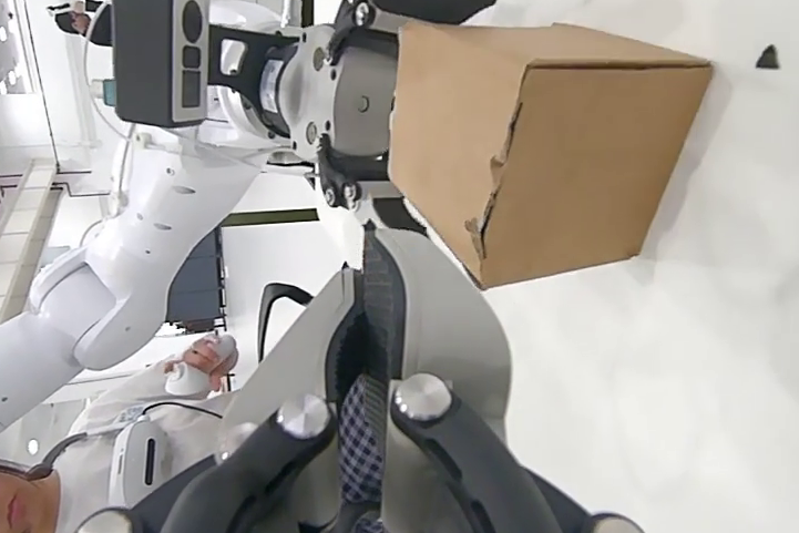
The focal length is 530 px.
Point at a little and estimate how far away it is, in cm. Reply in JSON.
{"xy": [508, 168], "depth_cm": 16.8}
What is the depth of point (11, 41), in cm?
575.3
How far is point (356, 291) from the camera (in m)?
0.116
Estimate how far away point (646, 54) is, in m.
0.177
